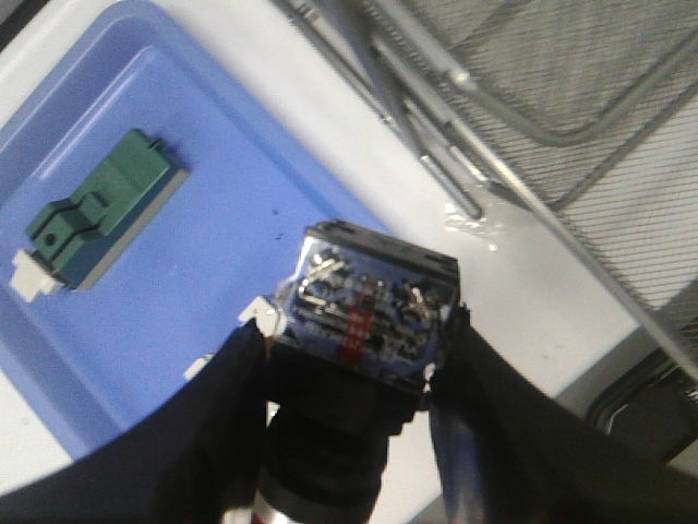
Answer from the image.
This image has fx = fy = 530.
So how long's the green block?
Best guess, 11.7 centimeters.
Guess how far the green block is from the lens.
It's 36.8 centimeters away.
